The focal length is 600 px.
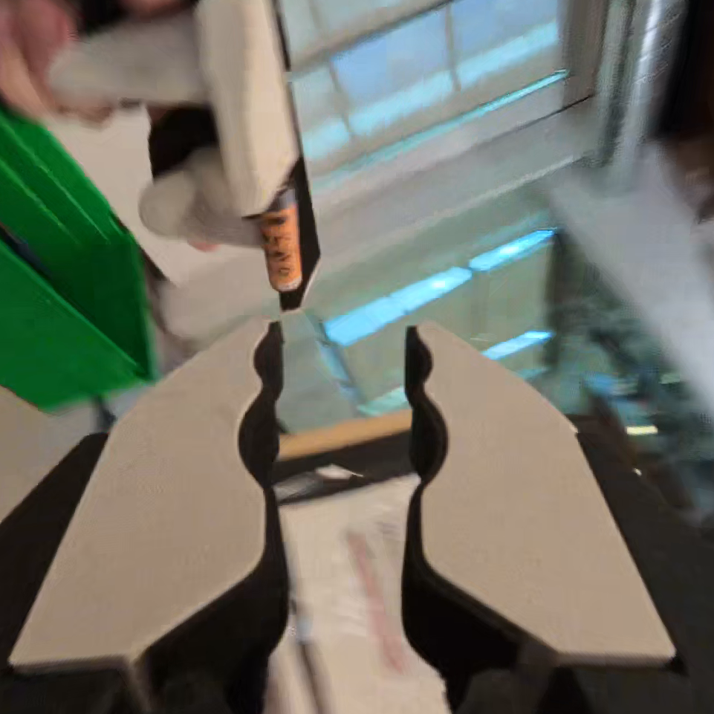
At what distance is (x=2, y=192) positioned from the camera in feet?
1.800

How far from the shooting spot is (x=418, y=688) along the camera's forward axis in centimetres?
46.7

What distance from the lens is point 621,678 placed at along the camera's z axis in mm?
61

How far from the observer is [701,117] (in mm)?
3628

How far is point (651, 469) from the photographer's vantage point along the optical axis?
4.889 meters

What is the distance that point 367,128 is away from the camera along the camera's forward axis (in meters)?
3.523

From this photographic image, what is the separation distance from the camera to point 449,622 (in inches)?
2.78
